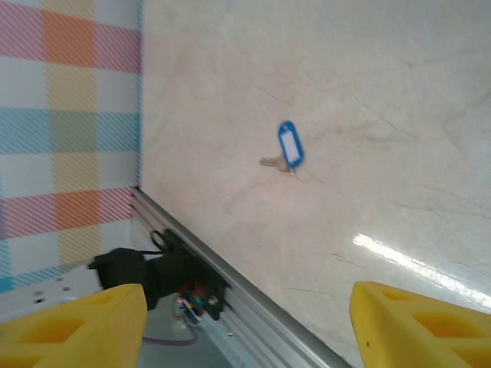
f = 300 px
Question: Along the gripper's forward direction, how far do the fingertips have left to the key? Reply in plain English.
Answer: About 22.6cm.

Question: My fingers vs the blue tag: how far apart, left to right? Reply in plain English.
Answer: My estimate is 4.6cm to the right.

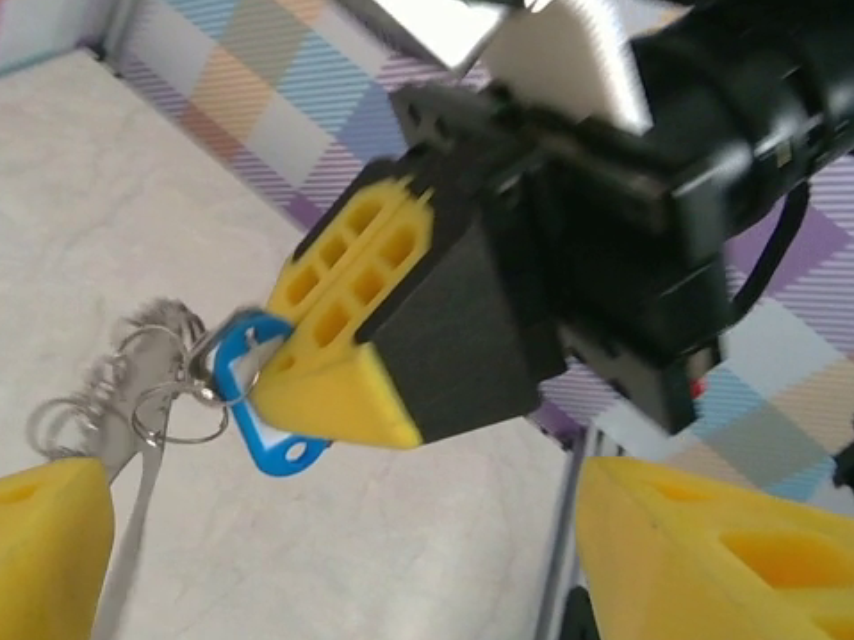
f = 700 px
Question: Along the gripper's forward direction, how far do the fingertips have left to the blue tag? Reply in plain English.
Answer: About 6.8cm.

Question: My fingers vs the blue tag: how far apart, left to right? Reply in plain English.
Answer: My estimate is 1.5cm to the left.

